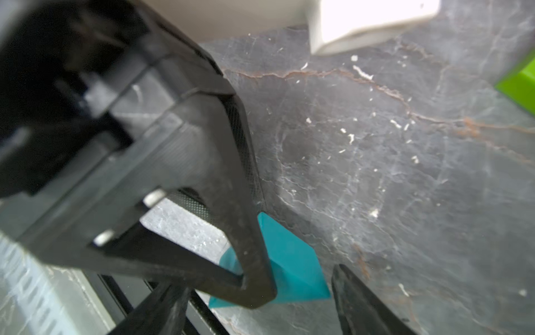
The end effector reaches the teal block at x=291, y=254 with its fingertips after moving 1.3 cm right, 1.4 cm up and 0.1 cm back.
